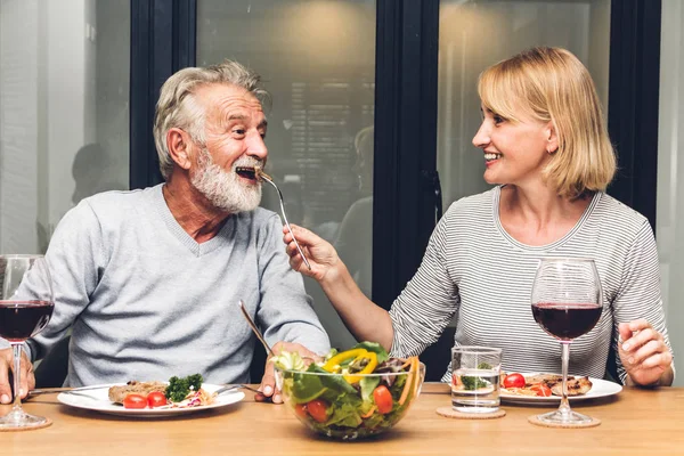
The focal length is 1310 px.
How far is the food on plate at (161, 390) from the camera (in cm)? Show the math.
Endpoints: (114, 404), (215, 392)
Actual span: about 14.0 cm
Apparent span = sqrt((215 - 114)^2 + (404 - 392)^2) = 102 px
Distance from the camera = focal length * actual span / apparent span = 1310 * 14.0 / 102 = 179.8 cm
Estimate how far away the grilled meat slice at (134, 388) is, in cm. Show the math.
Endpoints: (108, 396), (167, 383)
Actual span: about 8.5 cm
Apparent span = sqrt((167 - 108)^2 + (396 - 383)^2) = 60 px
Distance from the camera = focal length * actual span / apparent span = 1310 * 8.5 / 60 = 185.6 cm
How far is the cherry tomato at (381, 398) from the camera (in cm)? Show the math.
Endpoints: (378, 386), (388, 413)
Actual span: about 3.6 cm
Apparent span = sqrt((388 - 378)^2 + (413 - 386)^2) = 29 px
Distance from the camera = focal length * actual span / apparent span = 1310 * 3.6 / 29 = 162.6 cm
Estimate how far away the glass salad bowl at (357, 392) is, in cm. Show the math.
Endpoints: (278, 379), (422, 384)
Actual span: about 17.9 cm
Apparent span = sqrt((422 - 278)^2 + (384 - 379)^2) = 144 px
Distance from the camera = focal length * actual span / apparent span = 1310 * 17.9 / 144 = 162.8 cm
